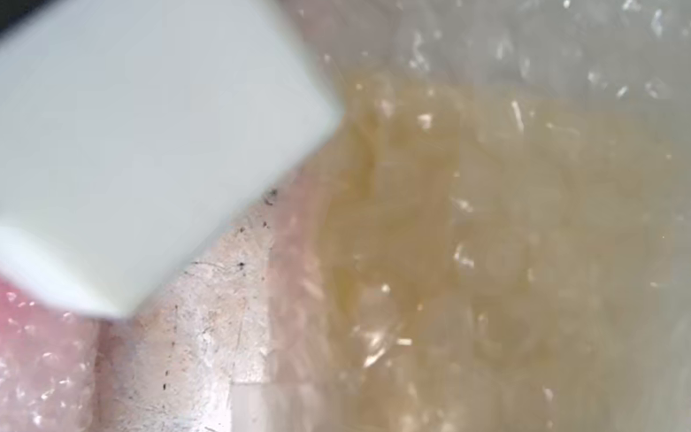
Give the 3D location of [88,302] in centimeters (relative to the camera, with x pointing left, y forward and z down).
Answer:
(2.0, 5.5, 0.6)

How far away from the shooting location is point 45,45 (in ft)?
0.151

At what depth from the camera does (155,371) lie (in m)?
0.223

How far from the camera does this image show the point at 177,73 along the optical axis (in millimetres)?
49

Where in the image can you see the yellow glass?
(498,228)

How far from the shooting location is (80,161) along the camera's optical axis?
0.163 ft

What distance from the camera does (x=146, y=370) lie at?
22.4 centimetres

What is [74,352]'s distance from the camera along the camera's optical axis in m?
0.231

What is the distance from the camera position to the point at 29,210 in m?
0.050

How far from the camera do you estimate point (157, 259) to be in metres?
0.054

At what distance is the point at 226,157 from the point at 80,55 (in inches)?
0.48

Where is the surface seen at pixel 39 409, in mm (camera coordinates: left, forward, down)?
(99, 234, 60)
